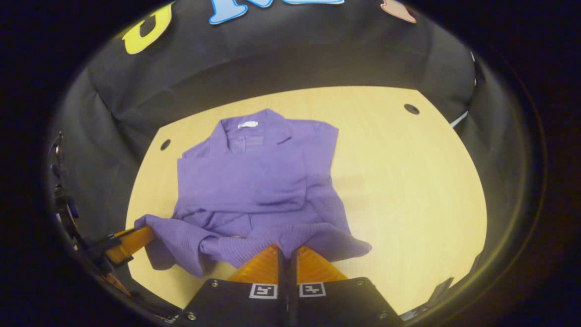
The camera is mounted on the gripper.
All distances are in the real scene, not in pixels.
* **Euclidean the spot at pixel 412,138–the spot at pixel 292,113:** 13.7 in
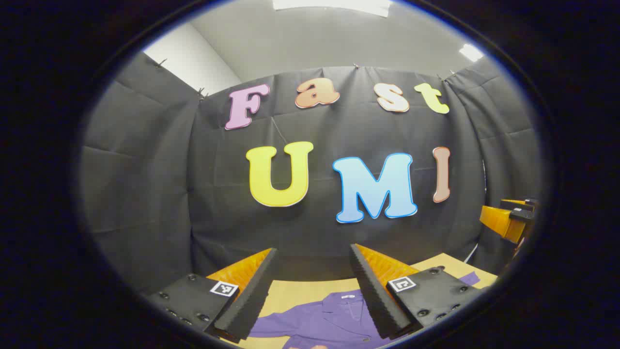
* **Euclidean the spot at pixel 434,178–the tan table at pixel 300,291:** 38.7 in
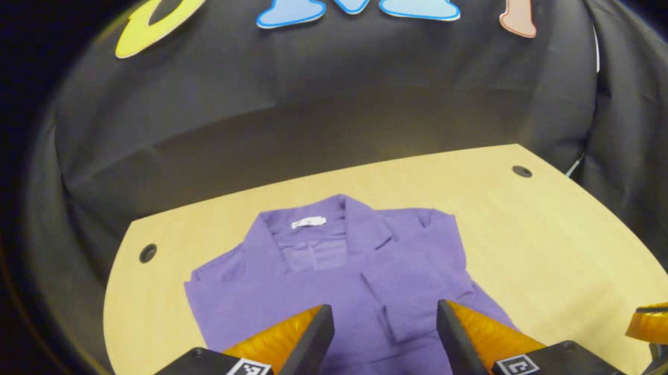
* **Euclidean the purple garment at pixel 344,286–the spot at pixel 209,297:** 7.6 in
